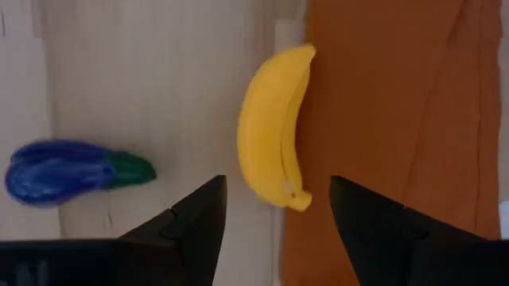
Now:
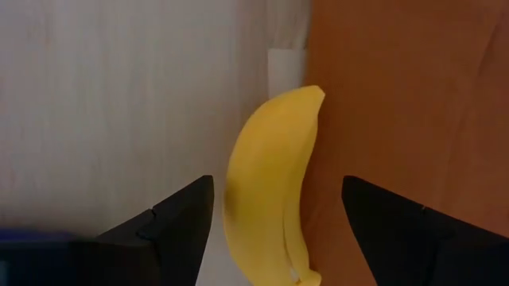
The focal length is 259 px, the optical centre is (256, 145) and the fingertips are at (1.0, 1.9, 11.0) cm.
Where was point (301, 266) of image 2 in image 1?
[296, 184]
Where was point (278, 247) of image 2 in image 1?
[278, 165]
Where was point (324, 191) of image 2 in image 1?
[315, 135]
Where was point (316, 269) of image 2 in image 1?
[308, 189]
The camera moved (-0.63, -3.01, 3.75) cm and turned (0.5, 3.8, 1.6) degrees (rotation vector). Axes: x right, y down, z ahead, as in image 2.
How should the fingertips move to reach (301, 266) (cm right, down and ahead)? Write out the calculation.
In image 1: (296, 184)
Lens distortion: small
Corrected for the turn = (296, 184) rotated by (-0.5, -3.8, -1.6) degrees = (280, 185)
Parallax in y = 185 - 266 = -81 px
Pixels from centre = 185 - 145 = 40 px
Depth = (focal length · move down - pixels from centre · move ahead) / parallax = (259 · (-3.01) - 40 · 3.75) / (-81) = (-779.59 - 150) / (-81) = -929.59 / (-81) = 11.5 cm
Right of the camera = (x - centre x) · depth / focal length = (301 - 256) · 11.5 / 259 = 2.0 cm
Down from the camera = (y - centre y) · depth / focal length = (266 - 145) · 11.5 / 259 = 5.4 cm
From the fingertips = (right, down, depth) - fingertips = (2.0, 5.4, 11.5) - (1.0, 1.9, 11.0) = (1.0, 3.5, 0.5) cm
Would closing now pinch that exact spot? no
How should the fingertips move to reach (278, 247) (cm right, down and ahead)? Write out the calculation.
In image 1: (278, 165)
Lens distortion: small
Corrected for the turn = (278, 165) rotated by (-0.5, -3.8, -1.6) degrees = (261, 167)
Parallax in y = 167 - 247 = -80 px
Pixels from centre = 167 - 145 = 22 px
Depth = (focal length · move down - pixels from centre · move ahead) / parallax = (259 · (-3.01) - 22 · 3.75) / (-80) = (-779.59 - 82.5) / (-80) = -862.09 / (-80) = 10.8 cm
Right of the camera = (x - centre x) · depth / focal length = (278 - 256) · 10.8 / 259 = 0.9 cm
Down from the camera = (y - centre y) · depth / focal length = (247 - 145) · 10.8 / 259 = 4.3 cm
From the fingertips = (right, down, depth) - fingertips = (0.9, 4.3, 10.8) - (1.0, 1.9, 11.0) = (-0.1, 2.4, -0.2) cm
Would closing now pinch that exact spot? no
